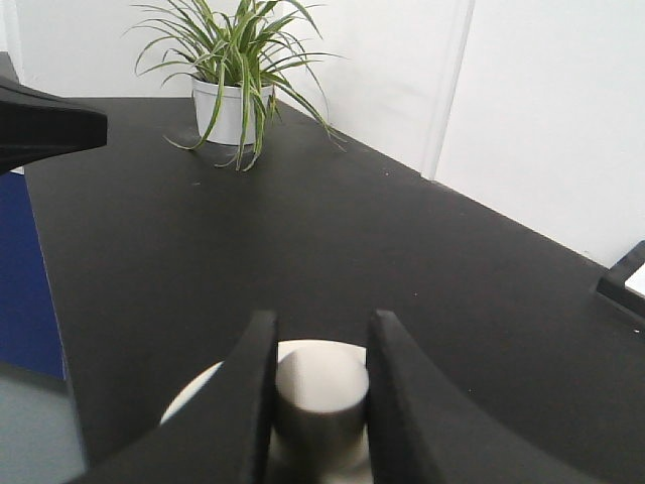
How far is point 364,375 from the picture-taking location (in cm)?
11.7

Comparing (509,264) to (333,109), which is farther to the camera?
(333,109)

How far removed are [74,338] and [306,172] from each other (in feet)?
1.958

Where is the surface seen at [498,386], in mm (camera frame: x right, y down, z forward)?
(178, 162, 504)

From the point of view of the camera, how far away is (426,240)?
79.3 cm

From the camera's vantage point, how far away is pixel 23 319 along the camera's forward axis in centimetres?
125.0

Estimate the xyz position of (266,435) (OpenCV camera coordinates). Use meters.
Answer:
(-0.010, 0.037, 0.089)

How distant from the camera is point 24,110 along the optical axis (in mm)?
275

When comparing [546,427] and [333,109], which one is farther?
[333,109]

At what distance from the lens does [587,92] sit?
0.770 m

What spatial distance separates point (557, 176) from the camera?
2.733ft

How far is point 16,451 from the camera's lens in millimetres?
1228

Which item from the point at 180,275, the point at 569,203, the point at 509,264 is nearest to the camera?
the point at 180,275

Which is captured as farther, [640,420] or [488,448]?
[640,420]

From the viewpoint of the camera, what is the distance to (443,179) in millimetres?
1054

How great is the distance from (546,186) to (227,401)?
87.3cm

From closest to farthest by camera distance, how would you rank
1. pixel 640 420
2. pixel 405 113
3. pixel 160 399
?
pixel 160 399 < pixel 640 420 < pixel 405 113

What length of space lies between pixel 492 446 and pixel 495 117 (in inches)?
36.41

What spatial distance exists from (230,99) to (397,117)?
1.248ft

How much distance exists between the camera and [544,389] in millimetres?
508

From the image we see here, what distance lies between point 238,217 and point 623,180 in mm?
581

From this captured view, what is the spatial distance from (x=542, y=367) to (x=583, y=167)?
0.393 meters

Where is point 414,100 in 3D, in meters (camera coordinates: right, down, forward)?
(0.204, -0.276, 1.093)
